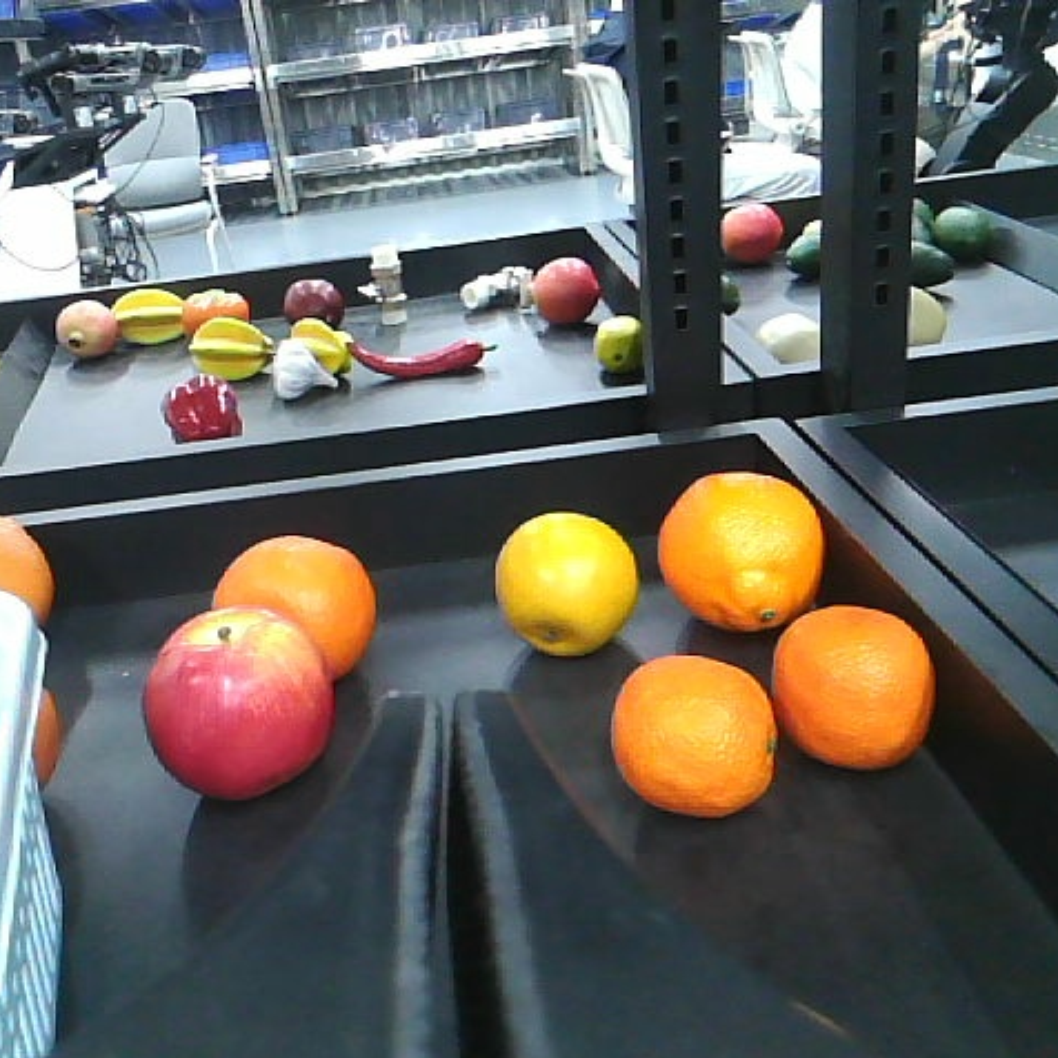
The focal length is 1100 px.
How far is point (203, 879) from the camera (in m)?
0.518
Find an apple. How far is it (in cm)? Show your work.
Location: (236, 701)
Edges: (194, 616), (278, 785)
Apparent size = √((278 − 194)² + (785 − 616)²) = 189 px
Actual size ≈ 9.8 cm
Distance from the camera = focal length × actual size / apparent size = 1100 × 9.8 / 189 = 57.0 cm
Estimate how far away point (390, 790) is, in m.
0.095
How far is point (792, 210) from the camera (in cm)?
144.2
